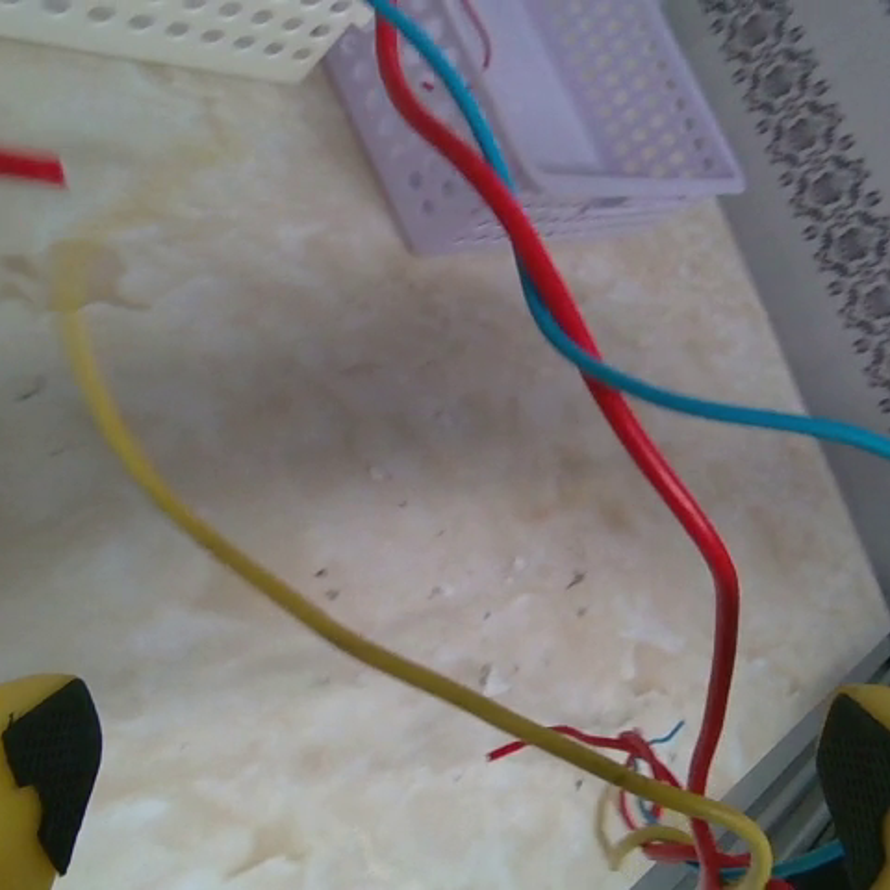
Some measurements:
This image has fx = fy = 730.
How far left/right, up/down and in/out from the fingertips is the white basket near (251, 38)?

left 85 millimeters / up 94 millimeters / forward 272 millimeters

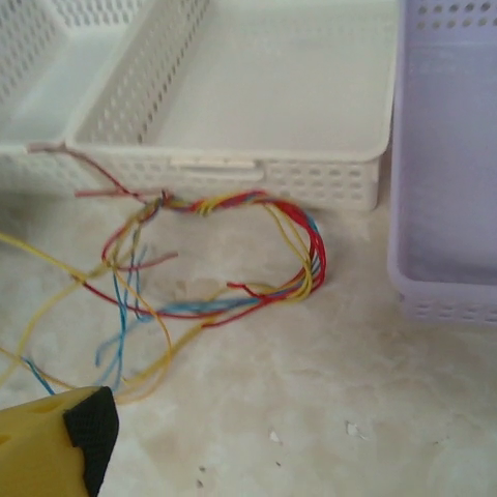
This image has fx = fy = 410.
How far left/right, up/down and in/out from the fingertips is the white basket near (227, 93)?

left 86 millimeters / up 36 millimeters / forward 407 millimeters

